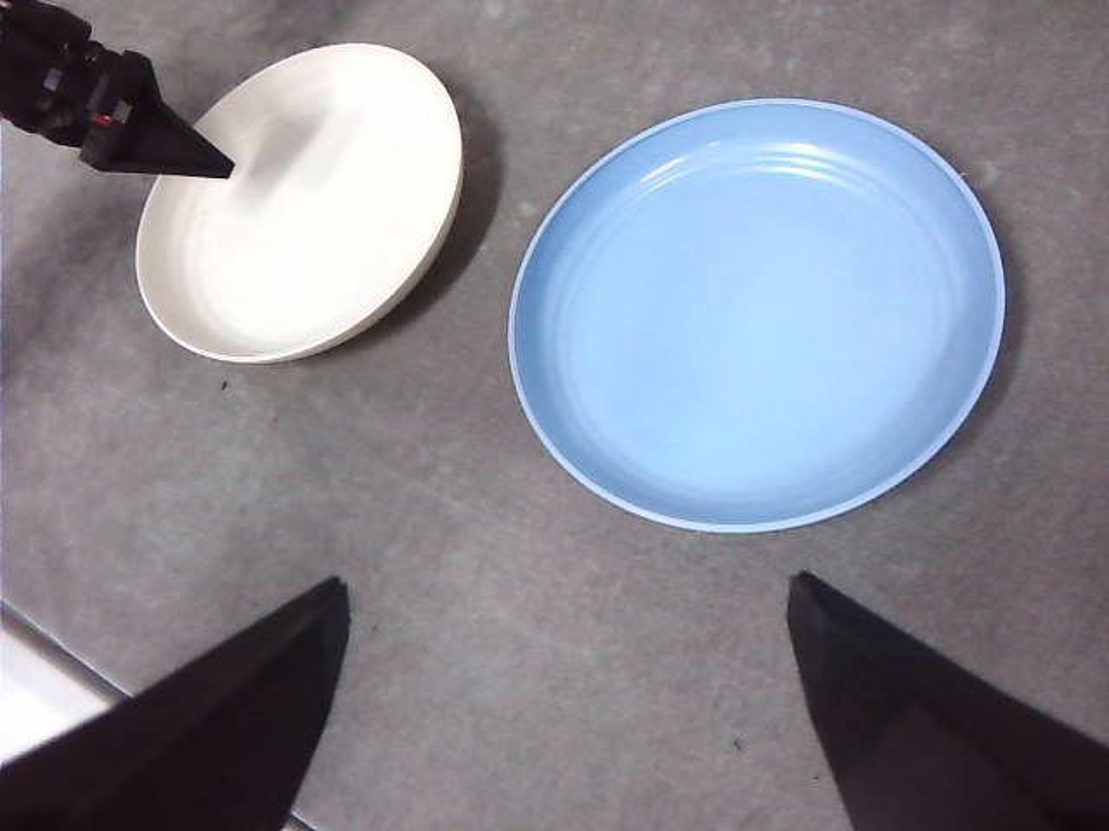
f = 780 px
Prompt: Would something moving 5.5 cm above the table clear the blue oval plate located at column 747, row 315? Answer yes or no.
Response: Yes

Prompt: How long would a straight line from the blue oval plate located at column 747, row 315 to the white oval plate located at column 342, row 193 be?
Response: ~24.1 cm

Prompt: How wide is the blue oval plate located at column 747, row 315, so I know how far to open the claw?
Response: Something like 19.8 cm.

